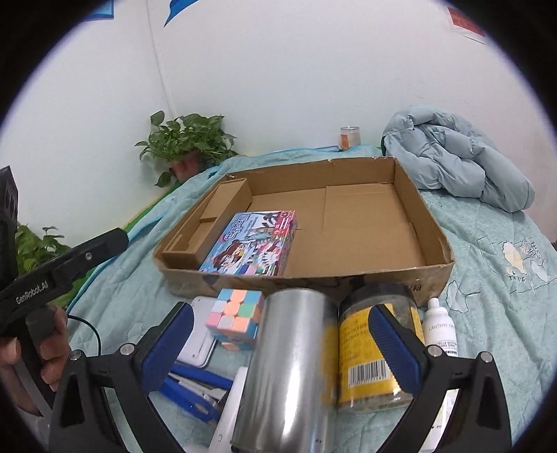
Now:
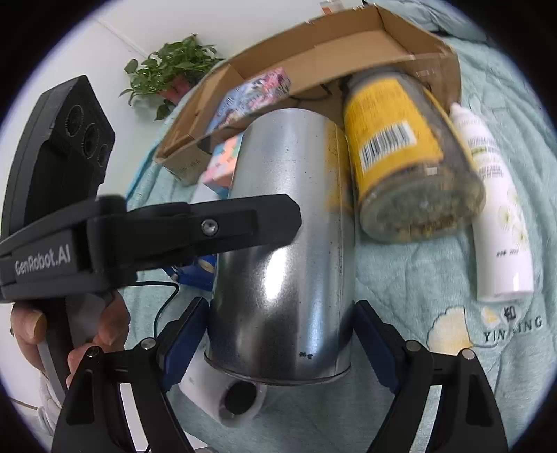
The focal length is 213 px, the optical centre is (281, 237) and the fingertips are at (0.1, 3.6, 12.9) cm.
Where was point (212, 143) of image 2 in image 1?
[218, 283]
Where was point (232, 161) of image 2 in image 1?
[239, 320]
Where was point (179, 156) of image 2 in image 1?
[181, 274]
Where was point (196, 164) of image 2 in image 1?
[193, 287]
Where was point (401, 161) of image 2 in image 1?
[376, 392]
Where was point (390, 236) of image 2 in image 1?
[356, 410]
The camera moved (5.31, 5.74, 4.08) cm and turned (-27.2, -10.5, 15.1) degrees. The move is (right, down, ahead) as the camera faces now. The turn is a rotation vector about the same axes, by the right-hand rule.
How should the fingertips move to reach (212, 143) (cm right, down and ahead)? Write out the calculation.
In image 1: (218, 283)
Lens distortion: too large to triangulate
Depth ≈ 22.9 cm
Right of the camera ≈ -8.3 cm
Down from the camera ≈ -11.2 cm
From the fingertips = (right, down, depth) - fingertips = (-8.3, -11.2, 22.9) - (0.1, 3.6, 12.9) = (-8.4, -14.8, 10.0) cm
If I closed now, would that point be between the fingertips? no
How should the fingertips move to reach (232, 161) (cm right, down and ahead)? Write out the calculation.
In image 1: (239, 320)
Lens distortion: too large to triangulate
Depth ≈ 18.9 cm
Right of the camera ≈ -4.7 cm
Down from the camera ≈ -7.2 cm
From the fingertips = (right, down, depth) - fingertips = (-4.7, -7.2, 18.9) - (0.1, 3.6, 12.9) = (-4.8, -10.8, 6.0) cm
If I closed now, would that point be between the fingertips? no
